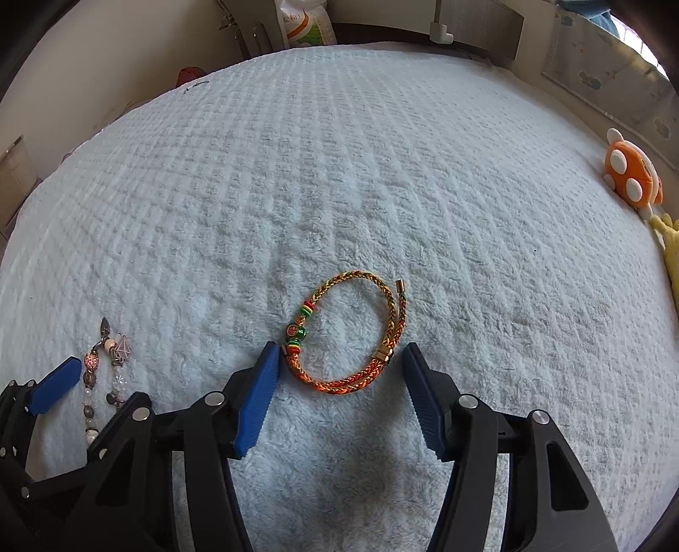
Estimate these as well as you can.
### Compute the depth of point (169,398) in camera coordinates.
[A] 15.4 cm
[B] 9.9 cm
[B] 9.9 cm

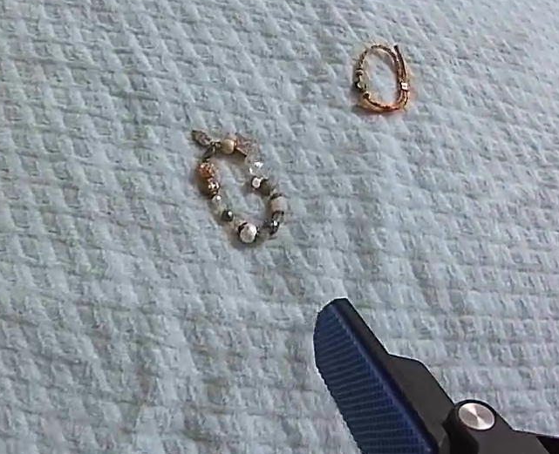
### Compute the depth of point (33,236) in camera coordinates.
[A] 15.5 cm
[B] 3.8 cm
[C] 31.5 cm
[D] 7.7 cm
[C] 31.5 cm

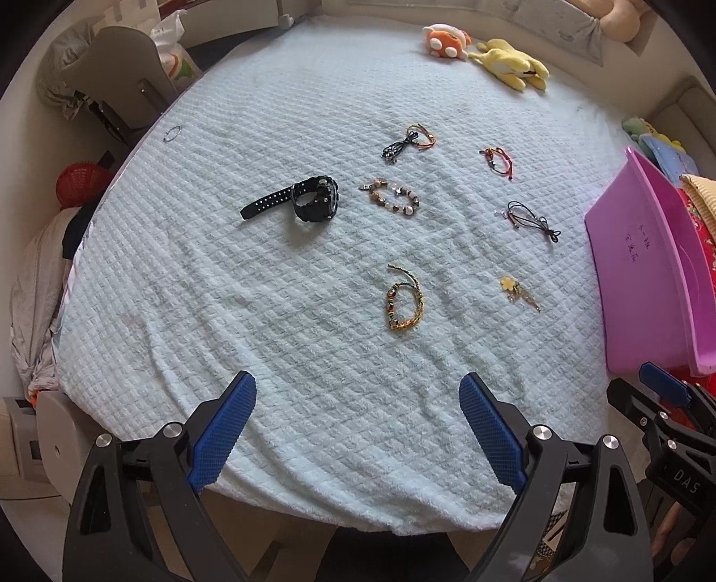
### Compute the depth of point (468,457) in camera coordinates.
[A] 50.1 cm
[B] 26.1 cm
[B] 26.1 cm

